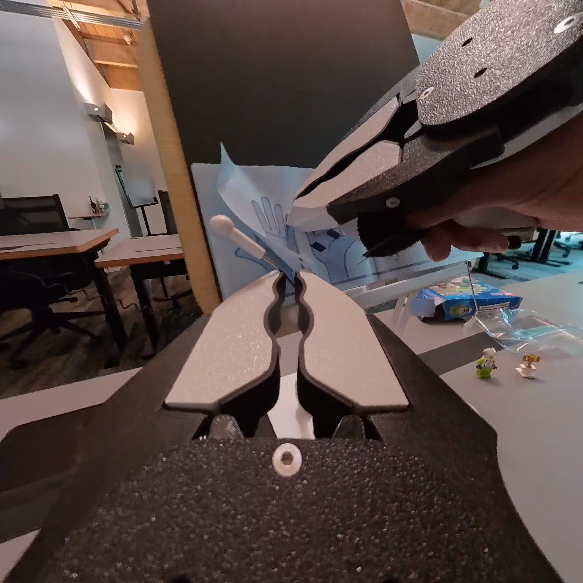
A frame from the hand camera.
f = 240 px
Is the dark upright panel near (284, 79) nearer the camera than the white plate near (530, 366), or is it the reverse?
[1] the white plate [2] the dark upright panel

[2] the dark upright panel

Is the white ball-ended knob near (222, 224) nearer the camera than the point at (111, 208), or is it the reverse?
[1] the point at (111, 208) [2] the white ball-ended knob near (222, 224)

[2] the white ball-ended knob near (222, 224)

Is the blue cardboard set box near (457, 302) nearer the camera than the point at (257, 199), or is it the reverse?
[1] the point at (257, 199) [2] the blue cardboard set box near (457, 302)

[1] the point at (257, 199)

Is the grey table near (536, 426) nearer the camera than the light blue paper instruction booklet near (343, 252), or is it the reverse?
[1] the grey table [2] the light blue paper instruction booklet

[2] the light blue paper instruction booklet

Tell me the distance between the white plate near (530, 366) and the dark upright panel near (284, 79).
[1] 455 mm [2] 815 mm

[1] 455 mm

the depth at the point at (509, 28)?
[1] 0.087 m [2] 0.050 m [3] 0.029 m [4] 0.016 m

[1] 0.087 m

